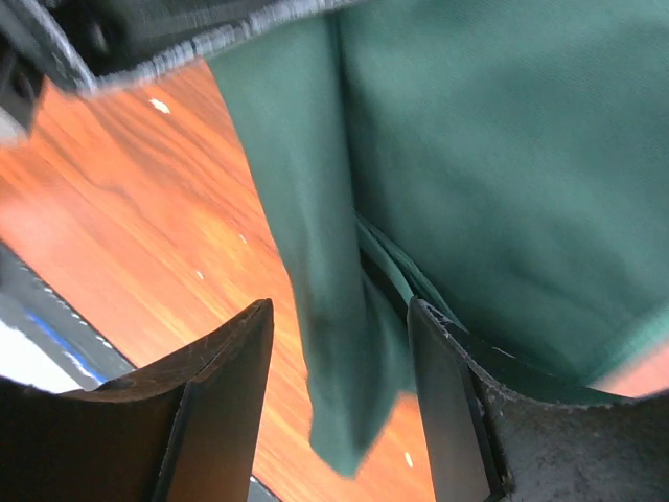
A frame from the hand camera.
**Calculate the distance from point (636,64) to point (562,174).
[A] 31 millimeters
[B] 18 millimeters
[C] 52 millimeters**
[A] 31 millimeters

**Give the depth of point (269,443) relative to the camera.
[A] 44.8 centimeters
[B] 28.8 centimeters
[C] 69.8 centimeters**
[B] 28.8 centimeters

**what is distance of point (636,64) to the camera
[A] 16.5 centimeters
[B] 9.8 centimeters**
[B] 9.8 centimeters

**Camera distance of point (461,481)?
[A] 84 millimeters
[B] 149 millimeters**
[A] 84 millimeters

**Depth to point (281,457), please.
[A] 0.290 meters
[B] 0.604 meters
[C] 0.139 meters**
[A] 0.290 meters

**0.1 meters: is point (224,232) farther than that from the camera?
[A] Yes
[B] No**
[A] Yes

